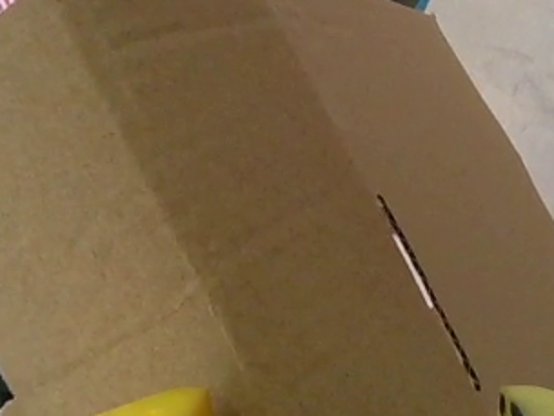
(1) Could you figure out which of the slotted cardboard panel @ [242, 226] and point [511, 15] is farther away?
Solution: Point [511, 15].
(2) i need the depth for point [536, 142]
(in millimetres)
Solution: 565 mm.
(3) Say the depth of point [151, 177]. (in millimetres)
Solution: 98 mm.
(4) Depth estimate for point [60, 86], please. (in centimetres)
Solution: 10.0 cm.
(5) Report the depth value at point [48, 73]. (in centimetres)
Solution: 10.0 cm.
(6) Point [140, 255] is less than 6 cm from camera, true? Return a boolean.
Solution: False
